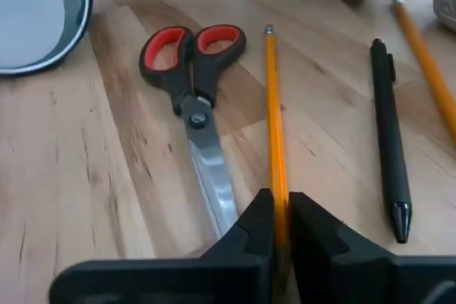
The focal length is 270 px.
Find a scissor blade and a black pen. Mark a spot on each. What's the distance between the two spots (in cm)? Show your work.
Scissor blade: at (206, 149), depth ≈ 13.2 cm
Black pen: at (396, 190), depth ≈ 11.0 cm
Offset in the image plane ≈ 8.2 cm
Depth offset = 13.2 − 11.0 = 2.2 cm
Straight-line distance = √(offset in the image plane² + depth offset²) = √(8.2² + 2.2²) = 8.5 cm
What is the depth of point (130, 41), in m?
0.216
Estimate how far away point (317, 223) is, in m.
0.074
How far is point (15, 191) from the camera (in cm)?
12.6
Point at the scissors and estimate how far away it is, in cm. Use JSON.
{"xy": [193, 97], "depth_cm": 15.5}
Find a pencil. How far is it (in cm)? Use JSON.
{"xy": [278, 164], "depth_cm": 12.0}
